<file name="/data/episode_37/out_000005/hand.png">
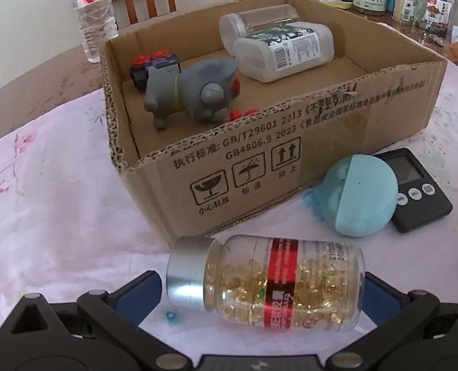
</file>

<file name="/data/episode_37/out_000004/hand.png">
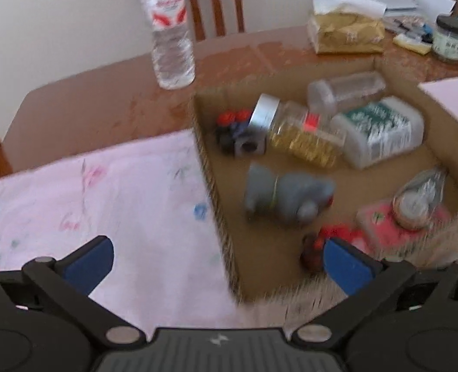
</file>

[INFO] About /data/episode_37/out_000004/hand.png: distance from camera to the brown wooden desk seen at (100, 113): 471 millimeters
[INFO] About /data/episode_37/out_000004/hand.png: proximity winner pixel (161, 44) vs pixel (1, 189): Pixel (1, 189)
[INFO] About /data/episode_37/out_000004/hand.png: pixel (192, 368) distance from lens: 52 millimeters
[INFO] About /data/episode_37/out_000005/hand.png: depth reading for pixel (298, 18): 316 millimeters
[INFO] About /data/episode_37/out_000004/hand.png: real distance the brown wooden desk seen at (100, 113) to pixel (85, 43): 842 millimeters
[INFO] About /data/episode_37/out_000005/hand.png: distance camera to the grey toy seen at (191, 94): 207 millimeters
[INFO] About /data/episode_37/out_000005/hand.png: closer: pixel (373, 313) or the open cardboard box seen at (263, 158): Pixel (373, 313)
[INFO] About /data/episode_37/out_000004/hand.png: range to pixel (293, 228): 279 millimeters
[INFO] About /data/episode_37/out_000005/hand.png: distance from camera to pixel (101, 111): 309 millimeters
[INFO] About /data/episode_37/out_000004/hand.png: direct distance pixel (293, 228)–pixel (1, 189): 382 millimeters
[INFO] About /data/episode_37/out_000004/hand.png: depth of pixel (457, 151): 267 millimeters
